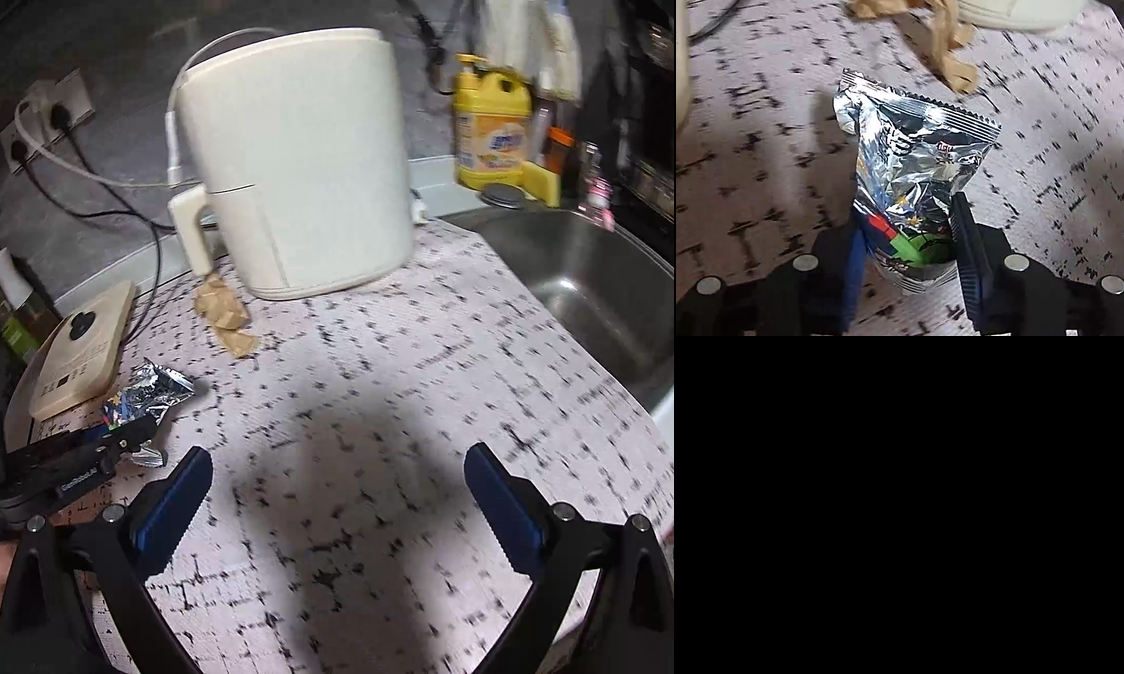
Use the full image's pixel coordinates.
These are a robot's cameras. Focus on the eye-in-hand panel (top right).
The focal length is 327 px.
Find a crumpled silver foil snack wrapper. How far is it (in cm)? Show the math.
Location: (915, 151)
Endpoints: (872, 258), (922, 95)
Size in the image = √((922 − 872)² + (258 − 95)²) = 170 px
True size ≈ 6.8 cm
Distance from the camera = focal length × true size ÷ size in the image = 327 × 6.8 ÷ 170 = 13.1 cm
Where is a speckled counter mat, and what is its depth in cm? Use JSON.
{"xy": [1069, 151], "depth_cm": 21.1}
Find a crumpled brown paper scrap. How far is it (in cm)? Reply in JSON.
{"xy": [943, 20], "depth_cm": 19.6}
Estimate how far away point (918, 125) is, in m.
0.129
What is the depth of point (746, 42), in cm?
20.0
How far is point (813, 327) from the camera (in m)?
0.067
